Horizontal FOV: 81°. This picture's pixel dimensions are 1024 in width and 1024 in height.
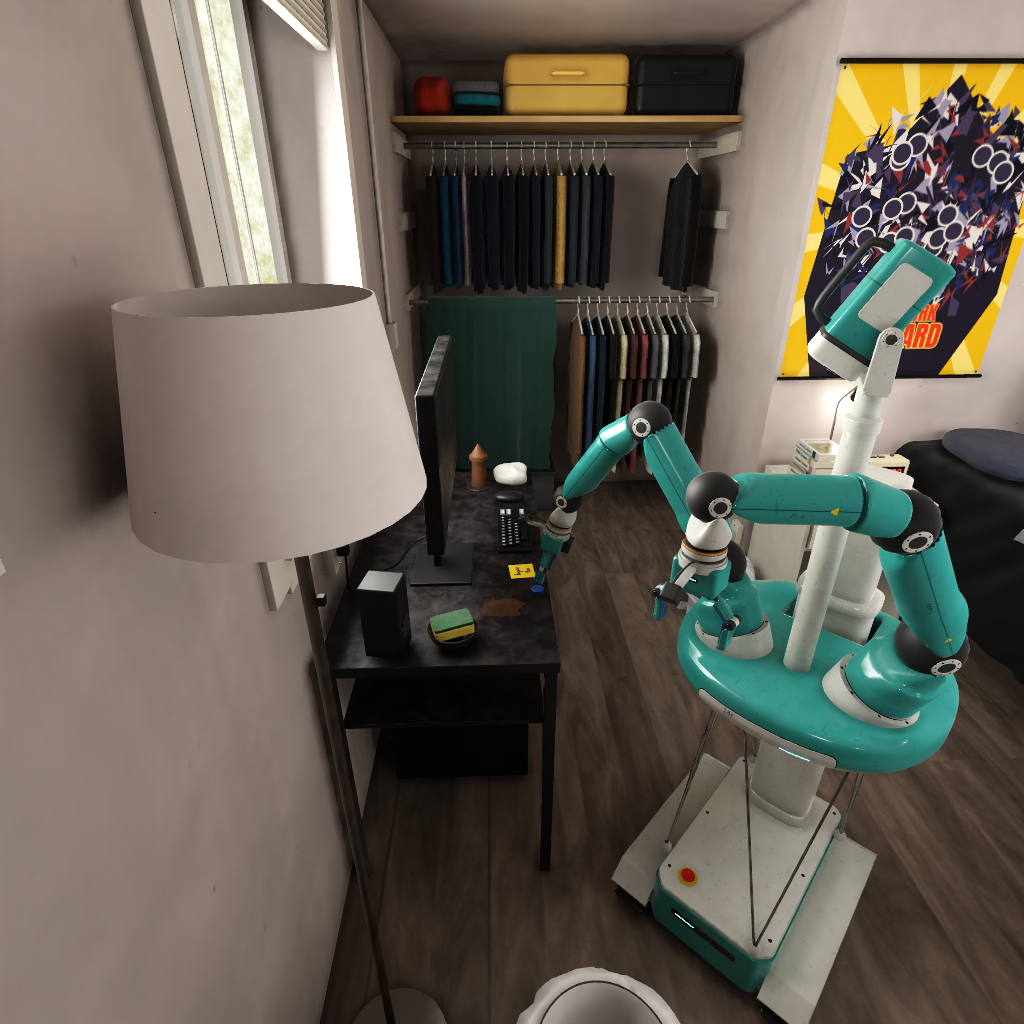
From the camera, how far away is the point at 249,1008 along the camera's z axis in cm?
102.8

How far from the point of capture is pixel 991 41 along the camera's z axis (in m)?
2.00

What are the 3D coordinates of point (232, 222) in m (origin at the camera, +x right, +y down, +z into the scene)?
(-0.656, -0.679, 1.409)

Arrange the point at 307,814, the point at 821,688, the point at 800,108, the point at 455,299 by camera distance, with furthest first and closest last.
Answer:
the point at 455,299 → the point at 800,108 → the point at 307,814 → the point at 821,688

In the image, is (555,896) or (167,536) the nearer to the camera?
(167,536)

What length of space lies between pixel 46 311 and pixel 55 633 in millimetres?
317

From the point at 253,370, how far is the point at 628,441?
0.89 meters

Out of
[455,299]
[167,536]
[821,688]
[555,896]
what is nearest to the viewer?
[167,536]

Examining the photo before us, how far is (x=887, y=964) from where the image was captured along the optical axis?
4.979 feet

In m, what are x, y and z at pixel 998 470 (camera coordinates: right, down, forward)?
(1.798, -0.153, 2.220)

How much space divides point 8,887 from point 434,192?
9.840ft

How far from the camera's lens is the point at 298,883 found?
128.7 cm

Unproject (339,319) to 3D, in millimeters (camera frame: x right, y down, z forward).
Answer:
(-162, -181, 564)

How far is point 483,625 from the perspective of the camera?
149.8 cm

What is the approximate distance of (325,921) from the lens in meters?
1.48

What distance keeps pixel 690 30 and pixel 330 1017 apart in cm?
364.5

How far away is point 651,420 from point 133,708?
99.6 centimetres

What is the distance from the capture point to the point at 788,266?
2364 millimetres

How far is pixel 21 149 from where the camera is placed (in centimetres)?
56.3

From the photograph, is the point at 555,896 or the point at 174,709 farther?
the point at 555,896

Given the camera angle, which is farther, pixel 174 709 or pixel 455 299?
pixel 455 299

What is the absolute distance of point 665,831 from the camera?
1676 mm

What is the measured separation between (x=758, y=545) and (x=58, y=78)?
8.965 ft
